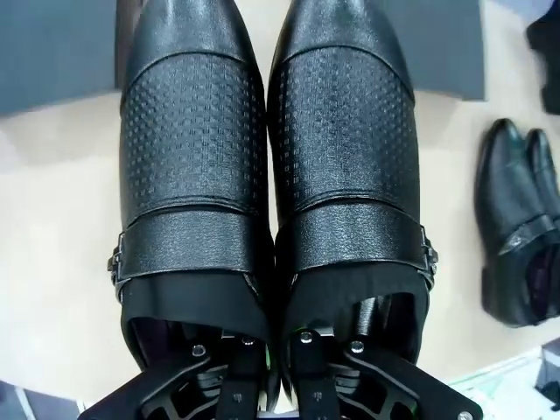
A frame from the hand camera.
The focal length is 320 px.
point (442, 53) or point (150, 139) farther away = point (442, 53)
point (16, 130) or point (346, 219) farther away = point (16, 130)
point (239, 288) or point (465, 283) farther away = point (465, 283)
point (150, 139) / point (346, 219) distance = 8 cm
range point (442, 53) to point (331, 85) = 25 cm
point (465, 283) ↔ point (239, 288) distance = 38 cm
point (331, 85) depth estimate = 12 cm
